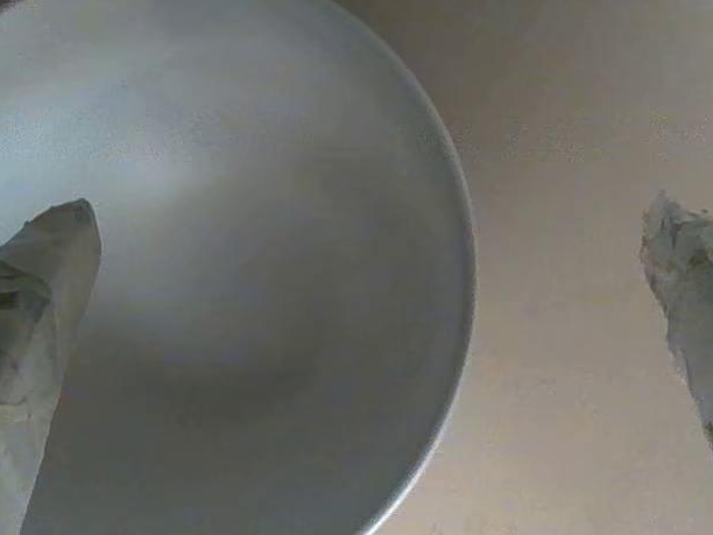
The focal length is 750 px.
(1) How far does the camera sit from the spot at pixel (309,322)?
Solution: 6.7 inches.
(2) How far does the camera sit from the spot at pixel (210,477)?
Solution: 6.0 inches.
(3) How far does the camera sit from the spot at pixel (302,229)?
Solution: 6.9 inches.
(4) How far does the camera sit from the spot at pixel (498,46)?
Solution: 7.7 inches.
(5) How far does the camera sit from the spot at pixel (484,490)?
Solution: 7.0 inches.
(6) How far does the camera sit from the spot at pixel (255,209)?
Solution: 7.1 inches.
